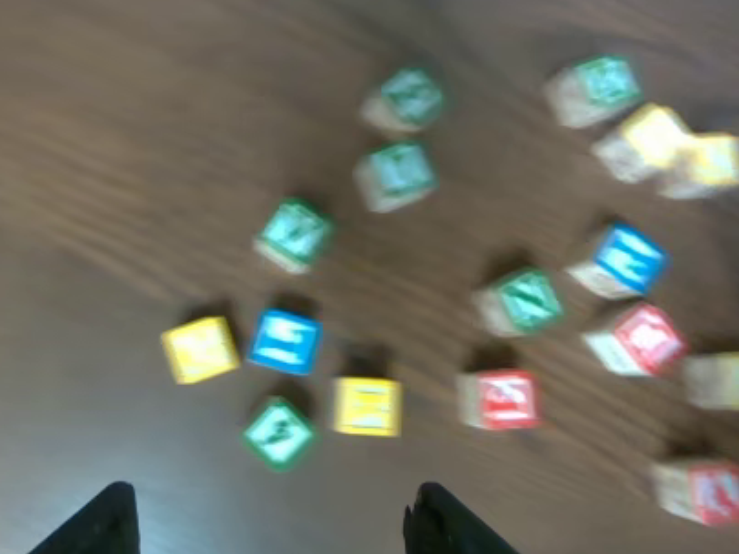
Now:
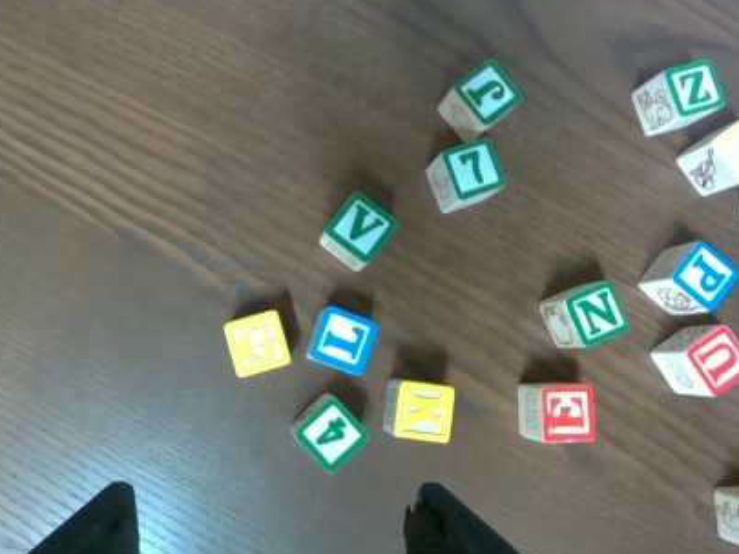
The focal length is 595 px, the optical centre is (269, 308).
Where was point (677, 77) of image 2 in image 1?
[594, 72]
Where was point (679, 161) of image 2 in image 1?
[598, 149]
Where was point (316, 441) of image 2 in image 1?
[263, 443]
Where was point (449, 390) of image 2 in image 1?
[395, 385]
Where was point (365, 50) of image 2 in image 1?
[291, 59]
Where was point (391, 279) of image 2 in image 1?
[330, 280]
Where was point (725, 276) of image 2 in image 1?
[652, 259]
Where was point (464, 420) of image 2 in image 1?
[410, 412]
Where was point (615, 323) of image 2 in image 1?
[551, 310]
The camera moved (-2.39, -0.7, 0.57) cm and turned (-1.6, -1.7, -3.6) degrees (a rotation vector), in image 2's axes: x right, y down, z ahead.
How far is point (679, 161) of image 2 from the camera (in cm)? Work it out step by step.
Match in image 1: (598, 149)
Lens distortion: small
Corrected for the turn = (598, 149) rotated by (1.6, 1.7, 3.6) degrees = (634, 150)
Parallax in x = 634 - 679 = -45 px
Pixels from centre = 634 - 269 = 365 px
Depth = (focal length * move right - pixels from centre * move ahead) / parallax = (595 * (-2.39) - 365 * 0.57) / (-45) = (-1422.05 - 208.05) / (-45) = -1630.1 / (-45) = 36.2 cm
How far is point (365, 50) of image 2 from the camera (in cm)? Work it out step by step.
Match in image 1: (291, 59)
Lens distortion: small
Corrected for the turn = (291, 59) rotated by (1.6, 1.7, 3.6) degrees = (325, 41)
Parallax in x = 325 - 365 = -40 px
Pixels from centre = 325 - 269 = 56 px
Depth = (focal length * move right - pixels from centre * move ahead) / parallax = (595 * (-2.39) - 56 * 0.57) / (-40) = (-1422.05 - 31.92) / (-40) = -1453.97 / (-40) = 36.3 cm
